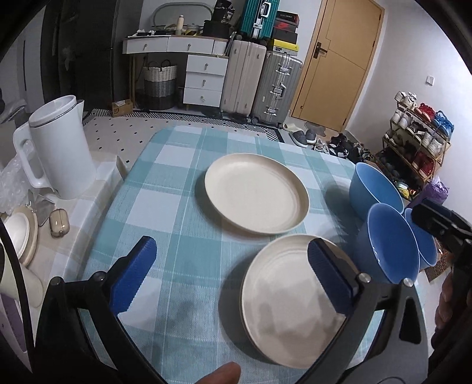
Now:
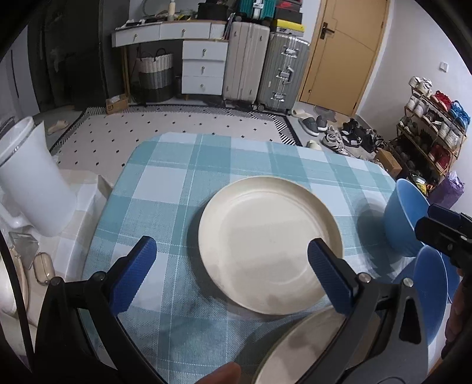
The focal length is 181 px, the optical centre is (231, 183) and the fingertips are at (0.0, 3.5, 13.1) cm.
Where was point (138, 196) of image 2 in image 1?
[159, 162]
